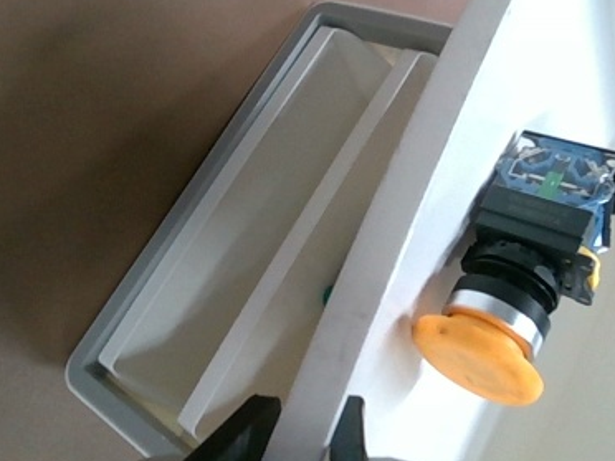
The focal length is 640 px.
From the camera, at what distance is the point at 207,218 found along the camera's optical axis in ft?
1.306

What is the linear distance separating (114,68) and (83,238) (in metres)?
0.093

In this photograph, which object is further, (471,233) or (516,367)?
(471,233)

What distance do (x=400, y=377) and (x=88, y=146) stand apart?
204 millimetres

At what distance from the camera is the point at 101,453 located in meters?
0.431

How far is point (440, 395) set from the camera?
0.256m

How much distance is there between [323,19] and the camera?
41.8 cm

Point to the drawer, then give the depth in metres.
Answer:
(467, 164), 0.211 metres

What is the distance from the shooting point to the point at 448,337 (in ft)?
0.655

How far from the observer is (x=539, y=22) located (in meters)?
0.220

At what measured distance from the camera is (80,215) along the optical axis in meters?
0.343

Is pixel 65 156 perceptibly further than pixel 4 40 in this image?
Yes

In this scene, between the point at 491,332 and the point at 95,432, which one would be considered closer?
the point at 491,332

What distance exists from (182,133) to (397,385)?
0.724 feet

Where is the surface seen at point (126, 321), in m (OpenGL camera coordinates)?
(-0.103, -0.051, -0.373)

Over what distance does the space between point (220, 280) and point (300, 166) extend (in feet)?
0.293

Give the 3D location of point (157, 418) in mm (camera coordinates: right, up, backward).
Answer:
(-79, -99, -351)

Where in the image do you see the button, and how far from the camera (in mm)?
[531, 263], 210 mm

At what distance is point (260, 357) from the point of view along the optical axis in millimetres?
365
